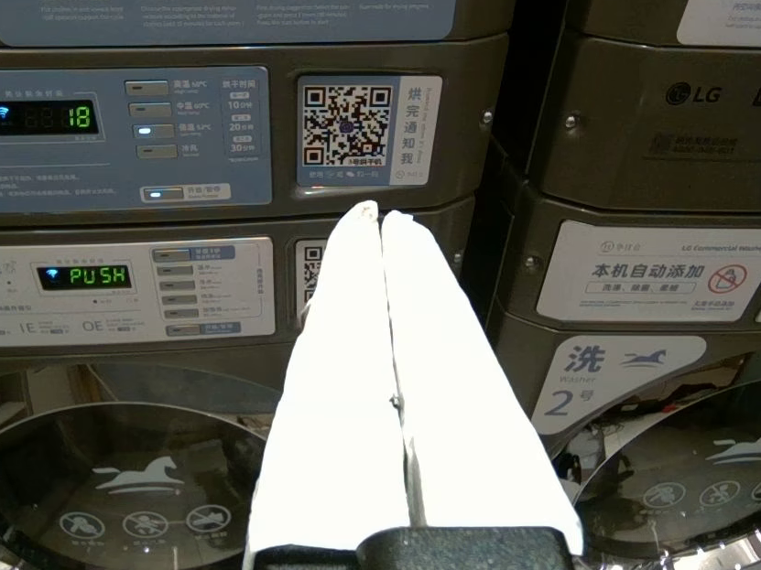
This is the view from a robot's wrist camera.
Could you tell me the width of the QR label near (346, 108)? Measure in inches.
2.4 in
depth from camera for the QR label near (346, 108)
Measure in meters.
0.411 m
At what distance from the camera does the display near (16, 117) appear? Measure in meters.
0.383 m
